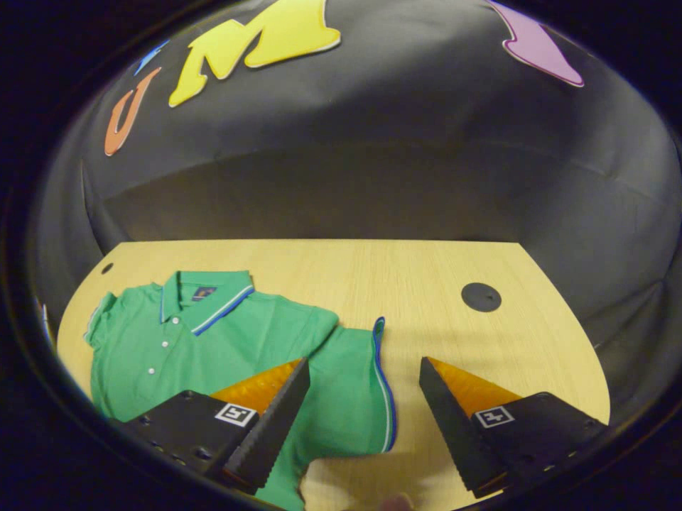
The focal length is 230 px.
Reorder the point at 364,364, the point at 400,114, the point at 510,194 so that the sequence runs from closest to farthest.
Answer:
the point at 364,364, the point at 400,114, the point at 510,194

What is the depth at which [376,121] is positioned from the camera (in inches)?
9.05

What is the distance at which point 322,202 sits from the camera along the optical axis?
33.2 cm

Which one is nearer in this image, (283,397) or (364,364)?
(283,397)

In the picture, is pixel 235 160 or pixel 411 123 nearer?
pixel 411 123

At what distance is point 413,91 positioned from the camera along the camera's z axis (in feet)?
0.631

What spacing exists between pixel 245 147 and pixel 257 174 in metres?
0.052

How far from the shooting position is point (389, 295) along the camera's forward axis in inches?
9.67

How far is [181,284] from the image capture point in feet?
0.999

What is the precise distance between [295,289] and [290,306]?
0.026m

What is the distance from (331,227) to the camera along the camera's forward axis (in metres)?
0.367

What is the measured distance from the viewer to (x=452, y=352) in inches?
6.66

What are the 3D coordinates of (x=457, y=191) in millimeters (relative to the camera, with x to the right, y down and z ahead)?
(162, -106, 282)

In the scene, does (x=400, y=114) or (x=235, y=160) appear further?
(x=235, y=160)

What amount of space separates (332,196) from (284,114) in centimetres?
15.4

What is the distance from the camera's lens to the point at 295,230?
0.379 m

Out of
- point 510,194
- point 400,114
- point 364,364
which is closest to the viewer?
point 364,364

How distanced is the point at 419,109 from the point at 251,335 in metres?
0.357

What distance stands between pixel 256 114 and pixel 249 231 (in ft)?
0.767

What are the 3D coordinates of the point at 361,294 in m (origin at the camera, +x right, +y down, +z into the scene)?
(0.022, 0.050, 0.251)

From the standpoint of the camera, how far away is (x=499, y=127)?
7.69 inches

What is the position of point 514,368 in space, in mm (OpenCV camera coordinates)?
(153, 117, 135)

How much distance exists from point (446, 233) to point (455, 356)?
0.776ft
